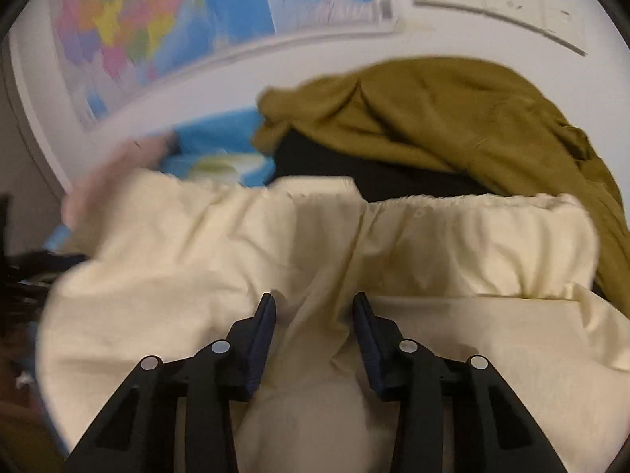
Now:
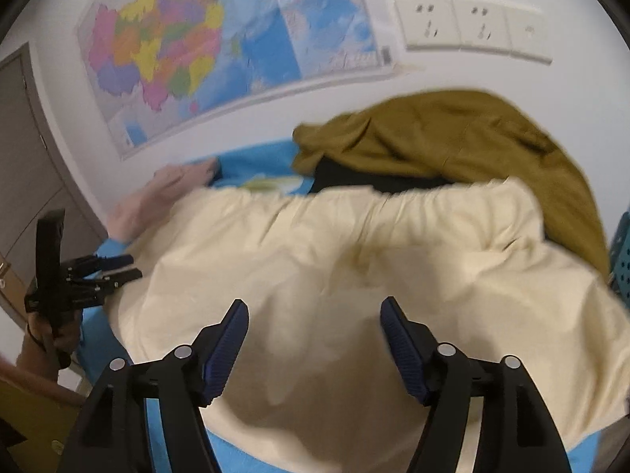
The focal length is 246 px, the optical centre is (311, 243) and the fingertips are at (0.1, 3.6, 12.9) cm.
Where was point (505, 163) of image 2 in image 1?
[554, 168]
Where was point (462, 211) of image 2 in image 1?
[503, 244]
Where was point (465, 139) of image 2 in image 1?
[497, 124]
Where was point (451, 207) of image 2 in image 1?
[488, 233]
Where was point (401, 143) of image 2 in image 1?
[403, 120]
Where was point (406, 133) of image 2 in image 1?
[410, 107]
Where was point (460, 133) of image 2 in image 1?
[489, 115]
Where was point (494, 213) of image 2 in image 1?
[549, 252]
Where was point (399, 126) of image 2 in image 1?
[400, 96]
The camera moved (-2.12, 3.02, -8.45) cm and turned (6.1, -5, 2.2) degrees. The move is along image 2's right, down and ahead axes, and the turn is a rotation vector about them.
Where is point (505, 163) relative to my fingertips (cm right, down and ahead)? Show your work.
Same point in image 1: (554, 168)
Lens distortion: too large to triangulate
Depth ≈ 17.2 cm
Right of the camera ≈ 18.6 cm
Down from the camera ≈ -7.7 cm
From the fingertips = (right, down, depth) − fingertips = (18.6, -7.7, 17.2) − (0.1, 3.6, 12.9) = (18.5, -11.3, 4.3) cm
Between the fingers? no
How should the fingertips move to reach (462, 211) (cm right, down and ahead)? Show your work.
Same point in image 1: (503, 244)
Lens distortion: too large to triangulate
Depth ≈ 16.4 cm
Right of the camera ≈ 11.7 cm
Down from the camera ≈ -2.4 cm
From the fingertips = (right, down, depth) − fingertips = (11.7, -2.4, 16.4) − (0.1, 3.6, 12.9) = (11.6, -6.0, 3.5) cm
Between the fingers? no
